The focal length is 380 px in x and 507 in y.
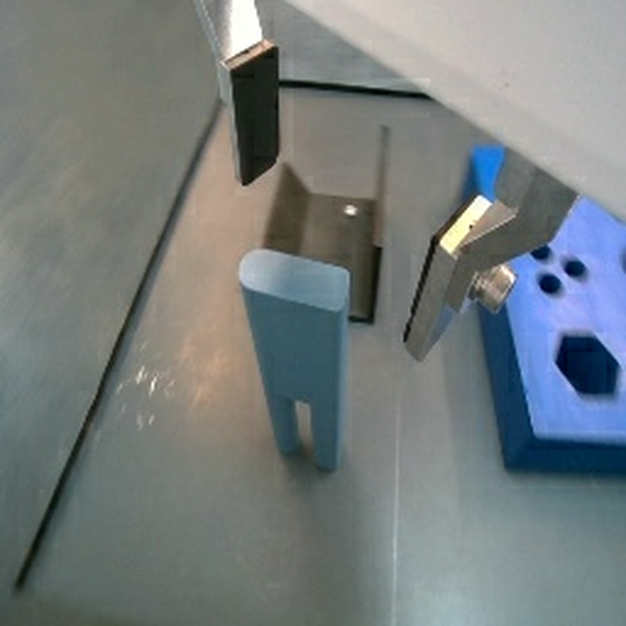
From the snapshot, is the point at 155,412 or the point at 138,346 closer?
the point at 155,412

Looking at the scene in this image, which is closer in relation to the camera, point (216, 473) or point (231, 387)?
point (216, 473)

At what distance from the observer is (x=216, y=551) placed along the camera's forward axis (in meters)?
0.266

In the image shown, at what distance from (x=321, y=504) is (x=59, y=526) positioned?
192mm

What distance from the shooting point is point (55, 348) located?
305mm

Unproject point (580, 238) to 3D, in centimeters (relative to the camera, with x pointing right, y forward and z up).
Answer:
(22.8, 31.4, 4.8)

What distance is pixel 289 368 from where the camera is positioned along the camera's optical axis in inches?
8.30

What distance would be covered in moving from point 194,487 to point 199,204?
0.242 metres

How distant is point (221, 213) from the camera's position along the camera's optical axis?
1.385 ft

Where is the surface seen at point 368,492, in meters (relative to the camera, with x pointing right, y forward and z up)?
(0.045, 0.280, -0.097)

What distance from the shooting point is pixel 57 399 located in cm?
29.7

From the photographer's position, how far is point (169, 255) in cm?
39.7

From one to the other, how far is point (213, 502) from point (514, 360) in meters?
0.231

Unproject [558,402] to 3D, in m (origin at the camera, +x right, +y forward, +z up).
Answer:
(0.167, 0.251, -0.043)

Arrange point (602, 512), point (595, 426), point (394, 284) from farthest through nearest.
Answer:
point (394, 284) → point (602, 512) → point (595, 426)

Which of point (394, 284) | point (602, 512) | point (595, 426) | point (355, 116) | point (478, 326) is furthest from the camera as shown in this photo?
point (355, 116)

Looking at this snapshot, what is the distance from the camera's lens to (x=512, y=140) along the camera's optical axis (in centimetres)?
6.6

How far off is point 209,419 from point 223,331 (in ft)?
0.215

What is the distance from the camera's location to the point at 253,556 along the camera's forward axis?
264mm

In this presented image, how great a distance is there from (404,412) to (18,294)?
12.33 inches

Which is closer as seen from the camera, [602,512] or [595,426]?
[595,426]

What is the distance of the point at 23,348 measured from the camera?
290 mm

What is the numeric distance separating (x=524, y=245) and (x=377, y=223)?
234mm
